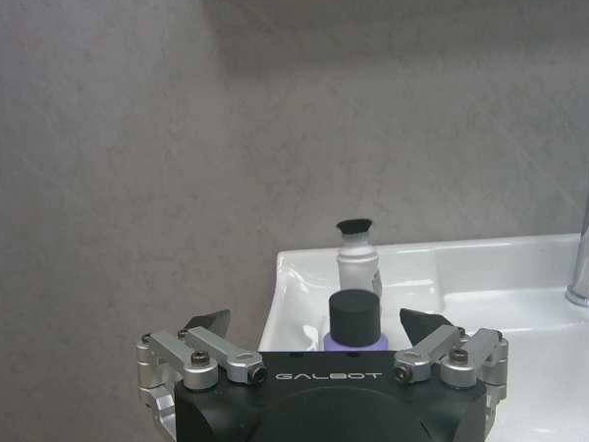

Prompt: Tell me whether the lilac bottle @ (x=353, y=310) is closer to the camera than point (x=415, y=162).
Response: Yes.

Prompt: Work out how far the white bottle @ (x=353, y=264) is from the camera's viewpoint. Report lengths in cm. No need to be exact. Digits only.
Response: 35

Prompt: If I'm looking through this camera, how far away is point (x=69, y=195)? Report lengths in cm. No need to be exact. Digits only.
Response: 56

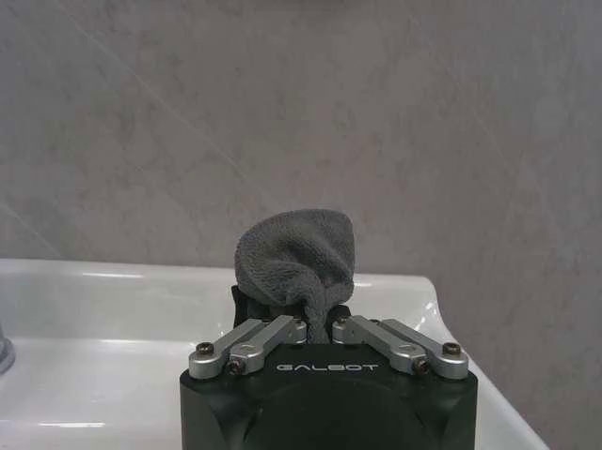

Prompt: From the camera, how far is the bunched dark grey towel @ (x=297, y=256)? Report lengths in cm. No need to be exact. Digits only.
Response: 20

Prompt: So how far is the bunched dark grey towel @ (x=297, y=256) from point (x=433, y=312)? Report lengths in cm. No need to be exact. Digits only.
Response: 21

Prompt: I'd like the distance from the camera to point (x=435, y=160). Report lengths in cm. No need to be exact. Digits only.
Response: 36

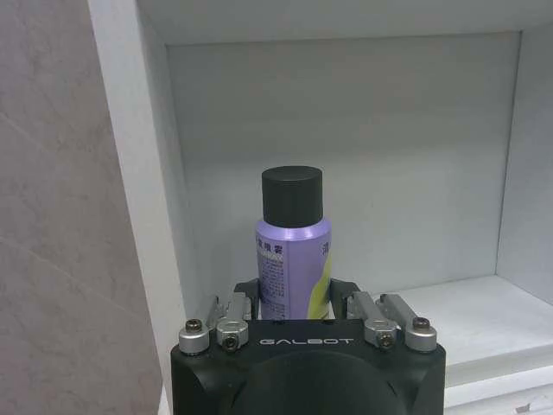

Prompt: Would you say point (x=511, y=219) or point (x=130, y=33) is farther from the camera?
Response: point (x=511, y=219)

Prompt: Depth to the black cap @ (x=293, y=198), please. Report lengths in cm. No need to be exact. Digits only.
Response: 17

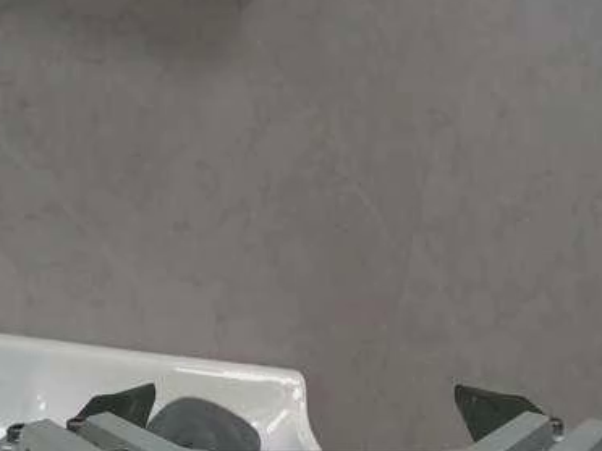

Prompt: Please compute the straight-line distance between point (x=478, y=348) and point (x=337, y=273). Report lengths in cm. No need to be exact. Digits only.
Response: 16

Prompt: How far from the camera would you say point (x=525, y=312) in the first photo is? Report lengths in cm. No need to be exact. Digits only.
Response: 47

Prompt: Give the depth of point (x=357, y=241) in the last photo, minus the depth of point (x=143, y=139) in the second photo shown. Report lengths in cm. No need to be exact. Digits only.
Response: 25

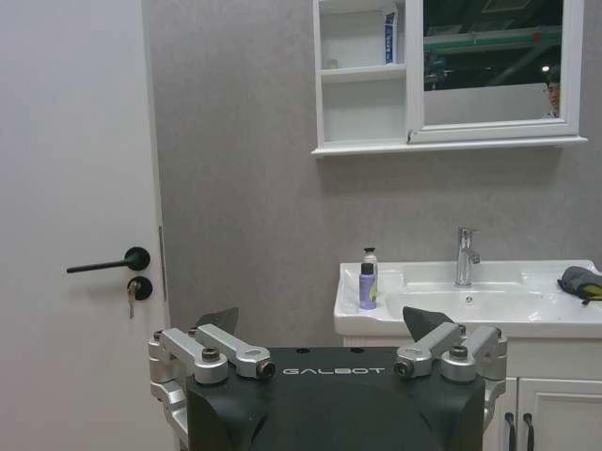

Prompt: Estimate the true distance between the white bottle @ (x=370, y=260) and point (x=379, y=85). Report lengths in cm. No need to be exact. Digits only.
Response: 58

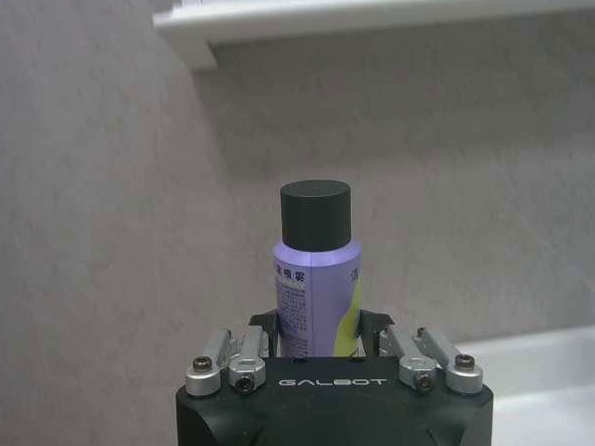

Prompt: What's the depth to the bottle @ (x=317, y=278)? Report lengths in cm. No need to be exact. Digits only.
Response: 18

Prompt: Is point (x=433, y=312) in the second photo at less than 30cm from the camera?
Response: No.

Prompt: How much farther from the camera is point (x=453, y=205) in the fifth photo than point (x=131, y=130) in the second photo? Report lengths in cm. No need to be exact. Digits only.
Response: 92

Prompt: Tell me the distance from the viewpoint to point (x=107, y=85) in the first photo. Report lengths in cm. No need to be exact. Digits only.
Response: 52

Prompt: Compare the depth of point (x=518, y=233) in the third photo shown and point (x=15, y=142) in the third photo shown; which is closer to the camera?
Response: point (x=15, y=142) in the third photo shown

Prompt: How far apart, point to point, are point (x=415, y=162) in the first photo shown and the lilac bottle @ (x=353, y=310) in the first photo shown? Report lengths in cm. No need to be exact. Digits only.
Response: 33

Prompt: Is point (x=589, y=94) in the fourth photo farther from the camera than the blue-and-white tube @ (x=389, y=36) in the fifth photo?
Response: No.

